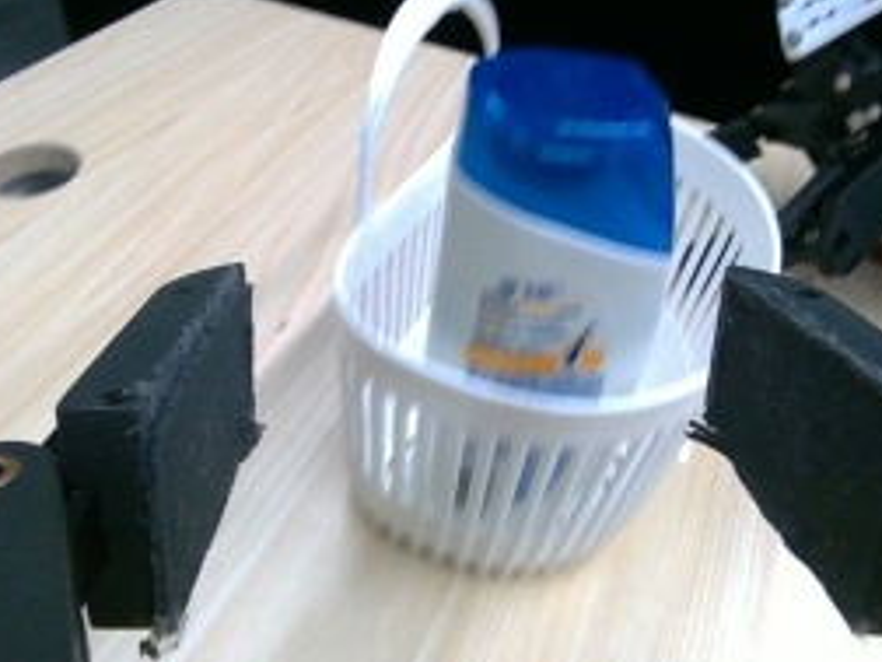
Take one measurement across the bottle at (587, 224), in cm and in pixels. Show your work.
Physical size ~ 5.5 cm
Edge pixels: (445, 211), (672, 232)
Size in pixels = sqrt((672 - 445)**2 + (232 - 211)**2) = 228 px
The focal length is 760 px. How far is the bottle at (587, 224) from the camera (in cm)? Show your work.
Depth = focal length * physical size / size in pixels = 760 * 5.5 / 228 = 18.3 cm
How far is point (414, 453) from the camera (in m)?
0.214
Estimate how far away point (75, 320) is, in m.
0.323
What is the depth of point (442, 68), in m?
0.509
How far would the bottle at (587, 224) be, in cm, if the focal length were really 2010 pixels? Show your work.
Depth = focal length * physical size / size in pixels = 2010 * 5.5 / 228 = 48.5 cm
